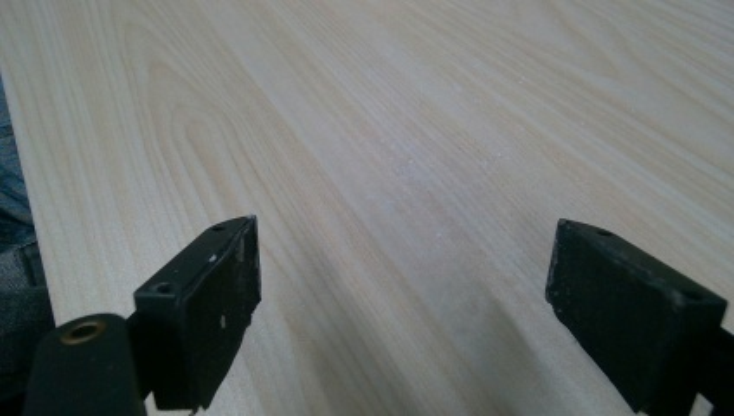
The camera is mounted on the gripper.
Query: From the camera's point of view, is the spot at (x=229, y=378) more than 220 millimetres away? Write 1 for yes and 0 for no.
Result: 0
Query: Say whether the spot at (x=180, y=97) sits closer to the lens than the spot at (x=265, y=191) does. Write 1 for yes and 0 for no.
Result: 0
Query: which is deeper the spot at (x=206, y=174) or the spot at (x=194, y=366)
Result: The spot at (x=206, y=174).
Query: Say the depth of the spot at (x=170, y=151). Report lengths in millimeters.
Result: 160 millimetres.
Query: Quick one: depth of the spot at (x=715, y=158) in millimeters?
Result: 143 millimetres.
